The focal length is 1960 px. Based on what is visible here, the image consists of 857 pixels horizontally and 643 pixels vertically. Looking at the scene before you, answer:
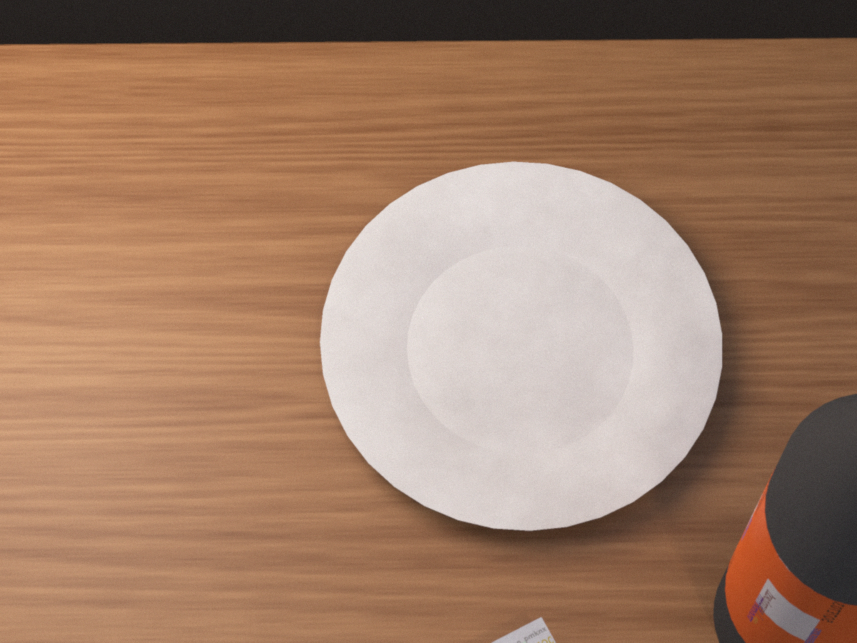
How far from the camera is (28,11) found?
1165mm

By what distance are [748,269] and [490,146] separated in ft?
0.488

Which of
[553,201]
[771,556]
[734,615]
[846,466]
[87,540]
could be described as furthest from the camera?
[553,201]

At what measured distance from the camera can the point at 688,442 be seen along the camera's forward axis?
94.2 centimetres

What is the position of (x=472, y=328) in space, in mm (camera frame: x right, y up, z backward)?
(22, -3, -978)

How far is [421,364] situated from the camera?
0.970 metres

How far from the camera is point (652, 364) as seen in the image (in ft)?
3.171

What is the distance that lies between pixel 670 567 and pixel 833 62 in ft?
0.979

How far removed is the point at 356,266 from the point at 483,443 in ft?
0.363

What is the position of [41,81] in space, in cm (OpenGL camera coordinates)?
(-20.6, 12.7, -104.0)

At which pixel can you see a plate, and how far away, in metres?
[521,346], 0.974 metres

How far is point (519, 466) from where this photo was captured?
945 mm

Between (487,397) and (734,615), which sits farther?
(487,397)

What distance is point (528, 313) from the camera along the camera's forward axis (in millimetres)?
982

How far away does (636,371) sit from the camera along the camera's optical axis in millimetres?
968

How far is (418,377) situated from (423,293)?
0.046m

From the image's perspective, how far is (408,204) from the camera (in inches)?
39.15

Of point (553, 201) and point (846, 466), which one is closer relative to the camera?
point (846, 466)
